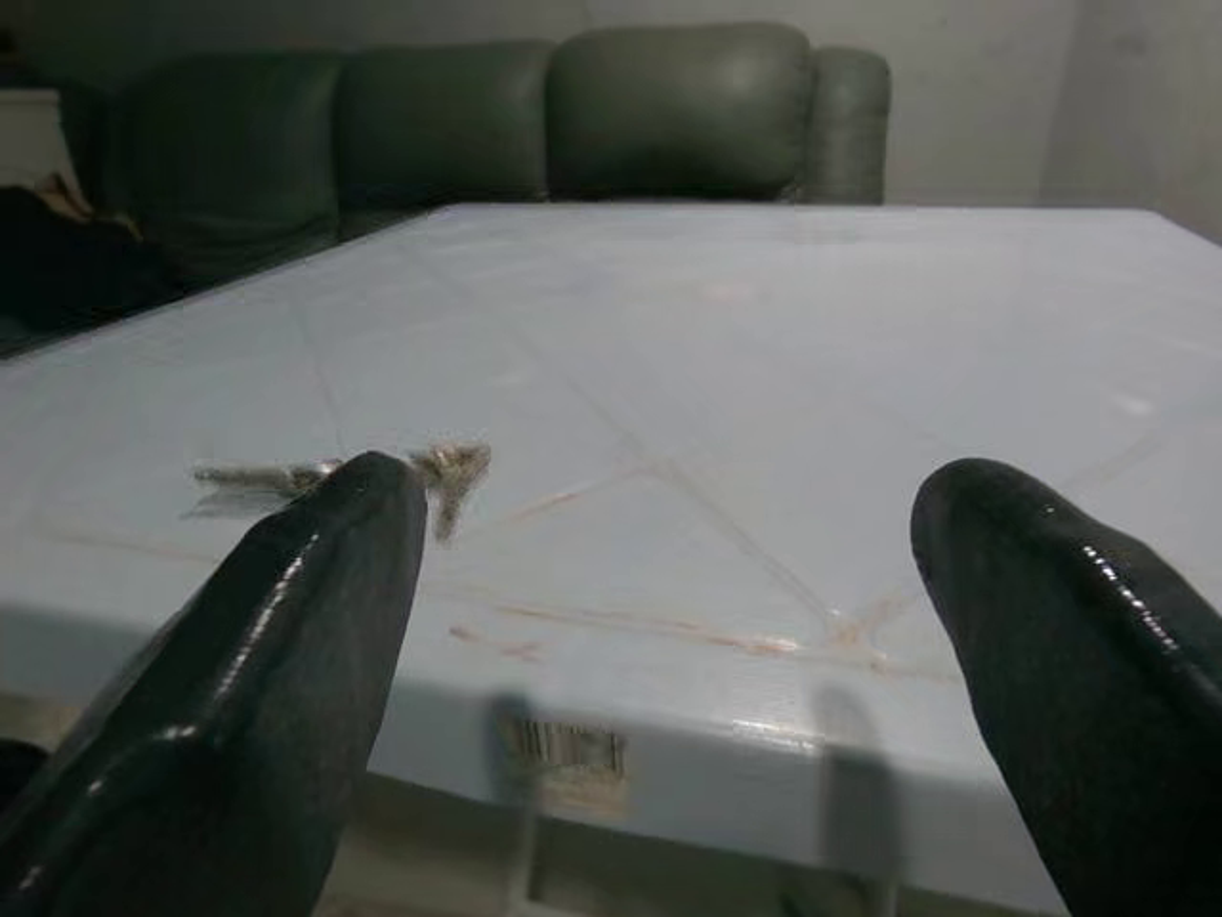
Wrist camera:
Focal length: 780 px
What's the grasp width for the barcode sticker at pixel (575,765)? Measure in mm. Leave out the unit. 28
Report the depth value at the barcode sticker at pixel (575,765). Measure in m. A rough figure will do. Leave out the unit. 0.18
